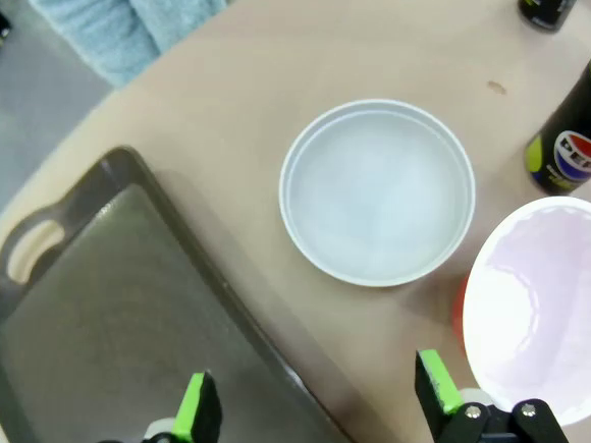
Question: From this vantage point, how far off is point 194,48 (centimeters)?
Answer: 31.3 cm

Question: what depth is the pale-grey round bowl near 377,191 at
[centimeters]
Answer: 24.9 cm

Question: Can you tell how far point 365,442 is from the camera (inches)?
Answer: 8.3 in

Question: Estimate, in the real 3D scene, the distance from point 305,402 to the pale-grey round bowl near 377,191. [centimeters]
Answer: 15.0 cm

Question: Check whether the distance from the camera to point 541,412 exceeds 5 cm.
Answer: Yes

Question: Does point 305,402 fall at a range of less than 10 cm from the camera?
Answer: No

